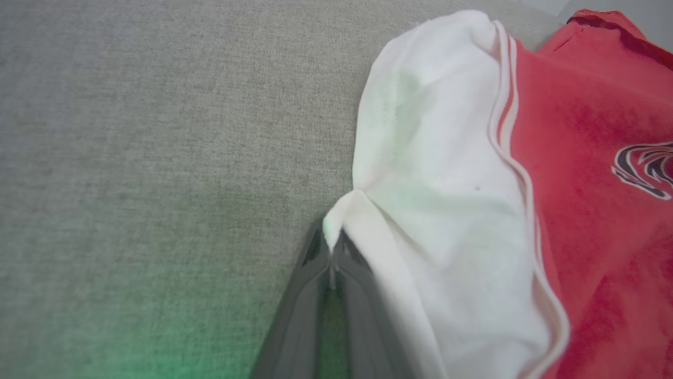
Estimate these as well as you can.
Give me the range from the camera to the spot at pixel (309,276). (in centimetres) 7.3 centimetres
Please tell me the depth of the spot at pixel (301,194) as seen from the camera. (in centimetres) 9.3 centimetres
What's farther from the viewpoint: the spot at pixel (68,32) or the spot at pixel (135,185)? the spot at pixel (68,32)
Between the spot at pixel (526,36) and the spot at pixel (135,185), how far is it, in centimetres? 25.7 centimetres
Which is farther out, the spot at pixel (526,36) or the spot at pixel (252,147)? the spot at pixel (526,36)
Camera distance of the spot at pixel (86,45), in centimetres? 10.5 centimetres
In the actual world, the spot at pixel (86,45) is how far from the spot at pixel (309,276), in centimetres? 13.7 centimetres
